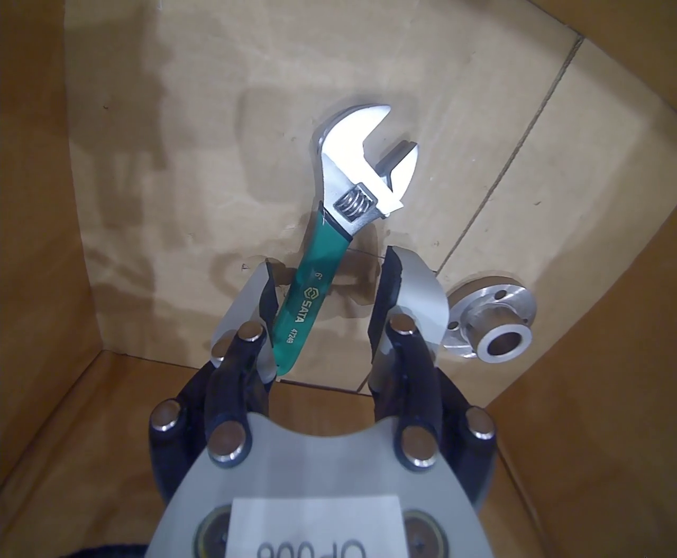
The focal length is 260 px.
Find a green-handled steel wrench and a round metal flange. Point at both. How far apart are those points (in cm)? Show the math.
Green-handled steel wrench: pixel (360, 194), depth: about 10.3 cm
Round metal flange: pixel (492, 313), depth: about 13.4 cm
Gap in the image plane: about 9.4 cm
Depth gap = 13.4 - 10.3 = 3.1 cm
Distance = sqrt(gap in the image plane^2 + depth gap^2) = sqrt(9.4^2 + 3.1^2) = 9.9 cm
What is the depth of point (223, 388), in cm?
7.0
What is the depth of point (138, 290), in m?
0.13
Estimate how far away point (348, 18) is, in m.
0.08
